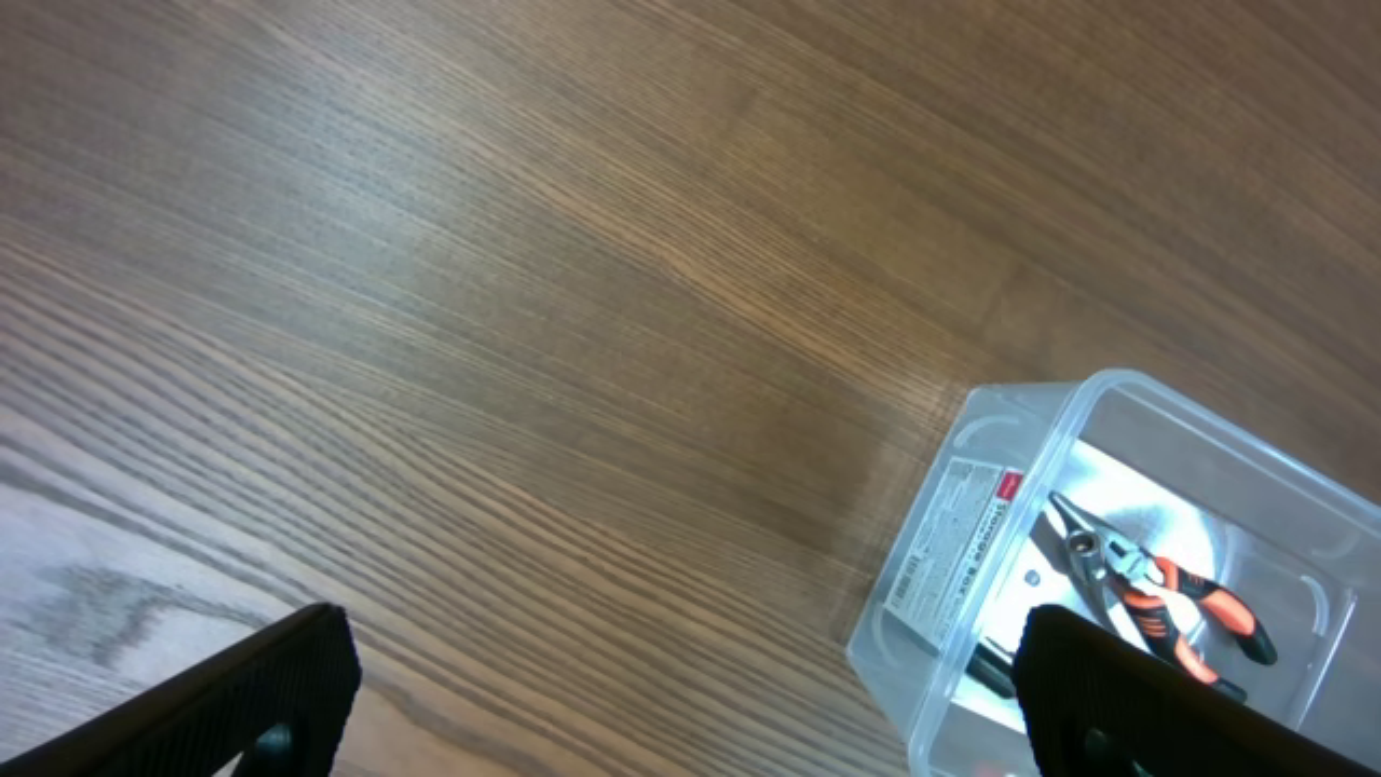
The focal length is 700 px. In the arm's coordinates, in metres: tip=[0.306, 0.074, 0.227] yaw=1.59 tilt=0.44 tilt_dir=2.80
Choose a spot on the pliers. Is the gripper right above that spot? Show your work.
Pliers: pixel (1101, 549)
Where the gripper would land: (605, 439)
Offset right in the image ≈ 0.274 m
Offset up in the image ≈ -0.063 m
Image right, in the arm's axes = (cos(yaw), sin(yaw)) = (cos(1.59), sin(1.59)) = (-0.019, 1.000)
Image up, in the arm's axes = (-sin(yaw), cos(yaw)) = (-1.000, -0.019)
Move = offset right × image right + offset up × image up = 0.274 × (-0.019, 1.000) + (-0.063) × (-1.000, -0.019) = (0.058, 0.275) m
Goal = tip + move = (0.306, 0.074) + (0.058, 0.275) = (0.364, 0.349) m
Length of the move = √(0.058² + 0.275²) = 0.281 m
Lined up (within 0.02 m)? 0.281 ≥ 0.02, so no
